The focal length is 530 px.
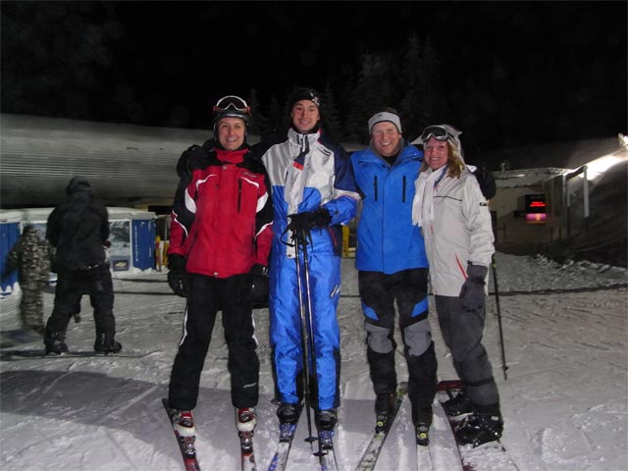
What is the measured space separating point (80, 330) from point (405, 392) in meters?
4.90

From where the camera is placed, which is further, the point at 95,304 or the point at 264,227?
the point at 95,304

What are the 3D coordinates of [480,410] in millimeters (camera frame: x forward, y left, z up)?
(3455, -1076, -1133)

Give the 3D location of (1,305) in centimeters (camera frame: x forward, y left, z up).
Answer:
(994, 581, -131)

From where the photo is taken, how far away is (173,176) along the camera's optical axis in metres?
17.3

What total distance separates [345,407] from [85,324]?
5.07m

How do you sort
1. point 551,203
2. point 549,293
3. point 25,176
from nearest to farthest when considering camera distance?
point 549,293, point 25,176, point 551,203

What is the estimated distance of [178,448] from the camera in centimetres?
336

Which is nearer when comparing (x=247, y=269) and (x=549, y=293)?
(x=247, y=269)

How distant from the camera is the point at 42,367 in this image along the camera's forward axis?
5180 millimetres

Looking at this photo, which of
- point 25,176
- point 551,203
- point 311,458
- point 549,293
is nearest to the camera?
point 311,458

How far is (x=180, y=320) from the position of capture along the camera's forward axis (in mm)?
7922

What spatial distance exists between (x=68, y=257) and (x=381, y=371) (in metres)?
3.84

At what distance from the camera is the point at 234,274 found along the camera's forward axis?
10.9 feet

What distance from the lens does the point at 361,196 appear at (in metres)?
3.61

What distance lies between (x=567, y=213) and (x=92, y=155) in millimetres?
17394

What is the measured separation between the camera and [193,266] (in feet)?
11.0

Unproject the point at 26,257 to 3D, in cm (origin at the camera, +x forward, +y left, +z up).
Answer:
(675, 363, -28)

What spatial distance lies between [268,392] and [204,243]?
5.36ft

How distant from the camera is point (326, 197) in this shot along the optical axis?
3535 millimetres

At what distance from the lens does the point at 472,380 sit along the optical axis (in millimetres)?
3434

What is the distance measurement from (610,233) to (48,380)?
1588 cm

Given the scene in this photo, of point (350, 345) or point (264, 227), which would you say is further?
point (350, 345)
